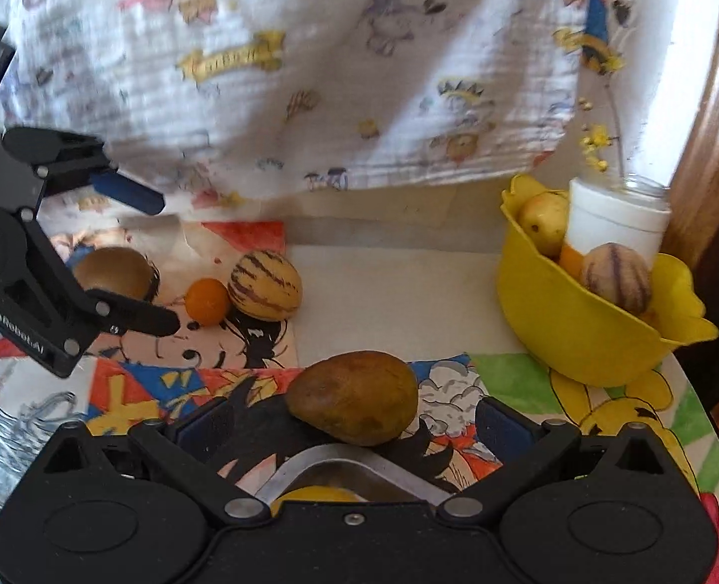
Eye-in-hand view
What's the distance to point x=556, y=104 from the camera position? I need it in cm. A rough figure will do. Answer in a sentence.
From the viewpoint of this photo, point x=556, y=104 is 26 cm away.
How far apart are point x=206, y=423 and point x=479, y=293 in real space, point to point? I need it in cm. A rough figure will do. Answer in a sentence.
distance from point x=206, y=423 to point x=479, y=293 is roughly 28 cm
Taking depth into account, what's the distance between point x=556, y=104 and point x=378, y=214? I need it in cm. A rough figure will do. Answer in a sentence.
In the real scene, point x=556, y=104 and point x=378, y=214 are separated by 20 cm, point to point.
Tell me the distance between point x=451, y=156 and point x=174, y=358. I need it in cm. A rough figure will do. Answer in a sentence.
Taking depth into account, point x=451, y=156 and point x=174, y=358 are 26 cm apart.
